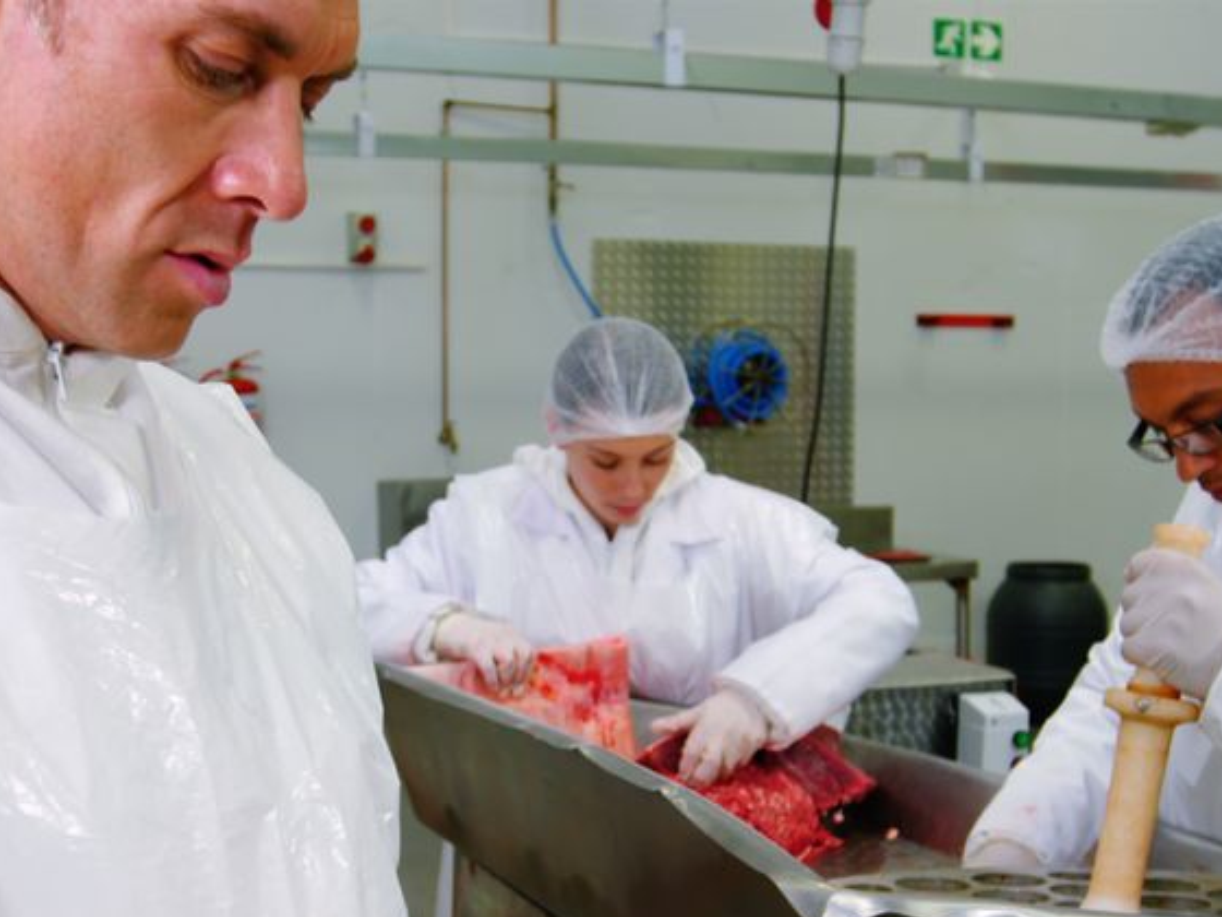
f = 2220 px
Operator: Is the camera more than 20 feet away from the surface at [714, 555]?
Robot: No
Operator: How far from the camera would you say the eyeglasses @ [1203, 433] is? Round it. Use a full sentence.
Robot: Along the camera's viewing axis, the eyeglasses @ [1203, 433] is 7 feet out.
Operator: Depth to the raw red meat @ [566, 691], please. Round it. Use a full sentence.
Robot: The raw red meat @ [566, 691] lies at roughly 9 feet from the camera.
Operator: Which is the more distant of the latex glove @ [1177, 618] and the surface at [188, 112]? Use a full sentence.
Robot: Of the latex glove @ [1177, 618] and the surface at [188, 112], the one sitting further away is the latex glove @ [1177, 618].
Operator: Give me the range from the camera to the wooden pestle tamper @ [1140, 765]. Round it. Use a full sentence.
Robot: The distance from the camera to the wooden pestle tamper @ [1140, 765] is 6 feet.
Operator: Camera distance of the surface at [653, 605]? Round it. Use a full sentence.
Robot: The surface at [653, 605] is at a depth of 10 feet.
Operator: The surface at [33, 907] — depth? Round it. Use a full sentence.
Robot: From the viewpoint of this photo, the surface at [33, 907] is 4 feet away.
